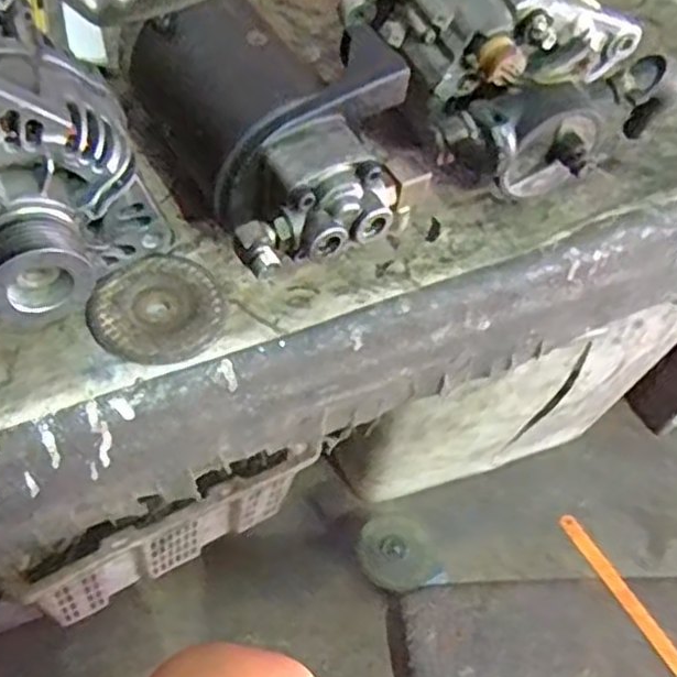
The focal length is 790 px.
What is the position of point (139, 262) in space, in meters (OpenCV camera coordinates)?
(-0.142, -0.052, 0.551)

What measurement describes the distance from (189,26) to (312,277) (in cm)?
19.6

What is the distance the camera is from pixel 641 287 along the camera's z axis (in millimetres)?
731

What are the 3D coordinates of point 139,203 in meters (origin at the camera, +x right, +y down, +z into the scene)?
(-0.128, -0.084, 0.498)

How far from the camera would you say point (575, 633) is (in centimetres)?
53.1

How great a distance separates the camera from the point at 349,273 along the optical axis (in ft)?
1.96

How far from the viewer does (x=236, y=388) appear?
0.54 meters

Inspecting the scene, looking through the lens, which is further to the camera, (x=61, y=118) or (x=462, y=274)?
(x=462, y=274)

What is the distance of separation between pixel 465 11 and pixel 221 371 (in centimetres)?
29.5

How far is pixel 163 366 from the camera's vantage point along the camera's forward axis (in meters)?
0.52

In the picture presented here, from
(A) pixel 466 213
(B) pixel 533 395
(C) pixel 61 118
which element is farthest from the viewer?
(B) pixel 533 395

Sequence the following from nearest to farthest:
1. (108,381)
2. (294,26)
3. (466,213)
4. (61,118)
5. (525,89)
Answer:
1. (61,118)
2. (108,381)
3. (525,89)
4. (466,213)
5. (294,26)

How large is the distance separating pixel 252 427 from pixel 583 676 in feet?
0.92

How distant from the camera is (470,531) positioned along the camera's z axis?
1.12 m

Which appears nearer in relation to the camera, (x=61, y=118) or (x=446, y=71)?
(x=61, y=118)

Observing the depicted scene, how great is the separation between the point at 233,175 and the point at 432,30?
0.18 meters

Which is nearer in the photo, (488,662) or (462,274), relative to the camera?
(488,662)

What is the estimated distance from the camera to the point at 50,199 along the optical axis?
45.2 centimetres

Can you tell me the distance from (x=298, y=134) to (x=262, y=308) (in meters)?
0.12

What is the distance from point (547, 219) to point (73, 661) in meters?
0.72

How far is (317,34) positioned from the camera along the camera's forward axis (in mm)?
775

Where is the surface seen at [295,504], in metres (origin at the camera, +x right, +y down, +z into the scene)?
(-0.065, 0.242, 1.116)

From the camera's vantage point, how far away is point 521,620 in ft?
1.74
